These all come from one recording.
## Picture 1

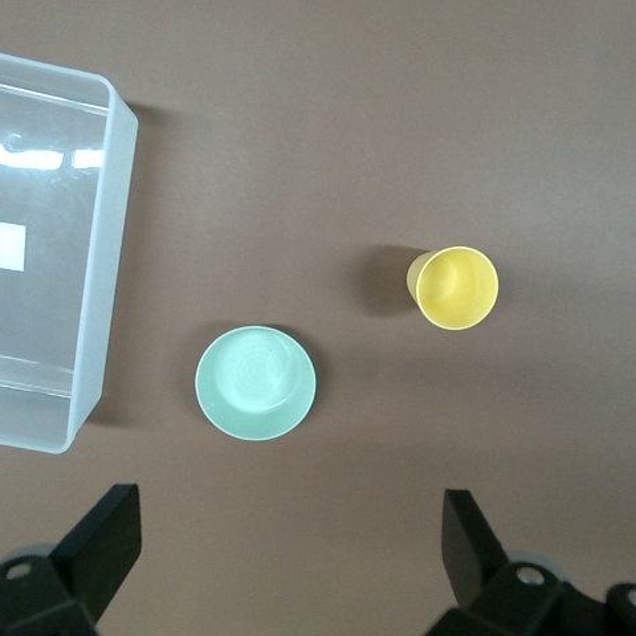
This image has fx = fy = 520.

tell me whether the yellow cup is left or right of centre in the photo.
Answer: Right
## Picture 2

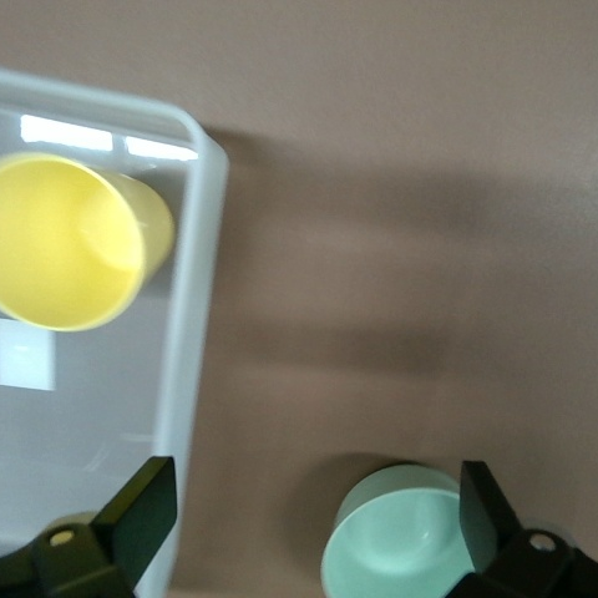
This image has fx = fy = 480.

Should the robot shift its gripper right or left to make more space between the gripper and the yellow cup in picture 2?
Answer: Right
